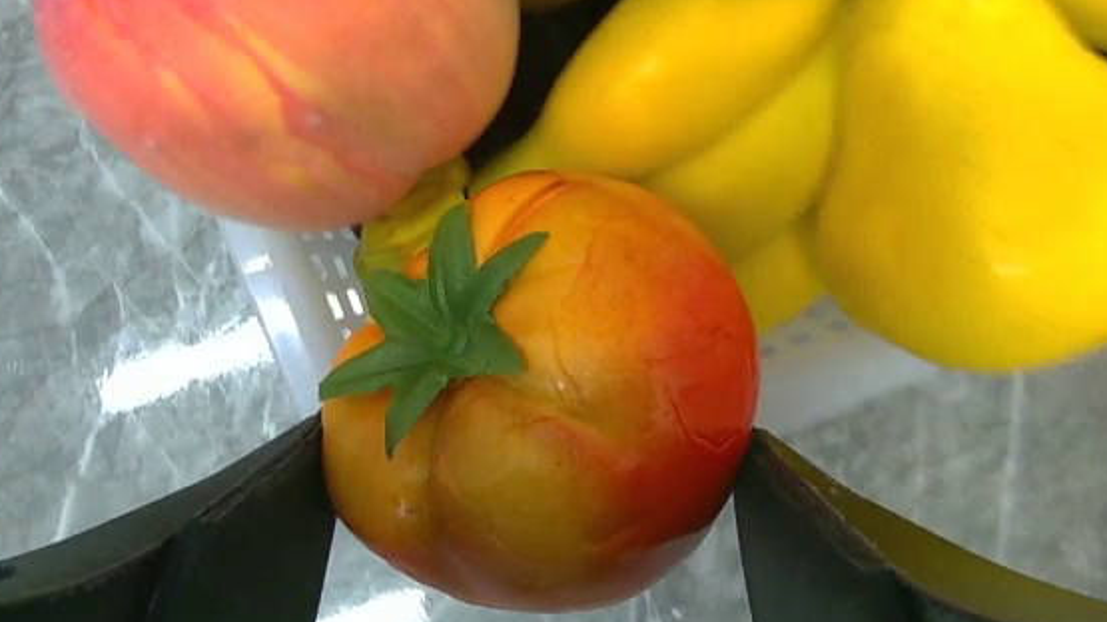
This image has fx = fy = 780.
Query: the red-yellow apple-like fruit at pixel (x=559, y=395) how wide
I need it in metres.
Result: 0.058 m
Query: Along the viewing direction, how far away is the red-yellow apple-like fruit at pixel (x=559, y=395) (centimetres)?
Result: 11.5 cm
